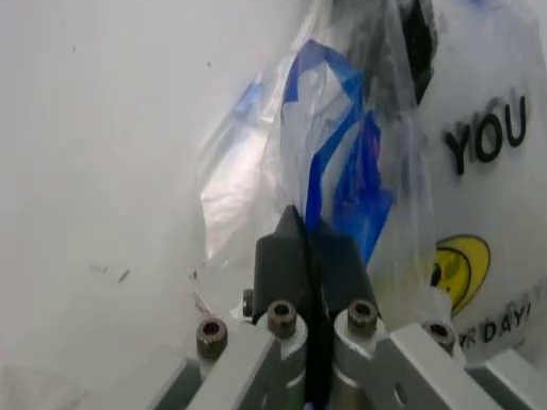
- Which would the camera see as farther away: pixel (x=116, y=23) or pixel (x=179, y=310)?
- pixel (x=179, y=310)
- I want to know how far pixel (x=466, y=109) is from the camera. Measure in cm.
- 28cm
- Pixel (x=154, y=234): how much farther than pixel (x=342, y=343), in cm?
- 20cm
- what depth is pixel (x=172, y=306) at
Measure in cm.
- 31cm
- Estimate the distance that separates pixel (x=154, y=234) and pixel (x=219, y=101). Measure in cm.
- 10cm
- Tell me the distance between the camera and pixel (x=219, y=101). Measure in cm.
- 27cm
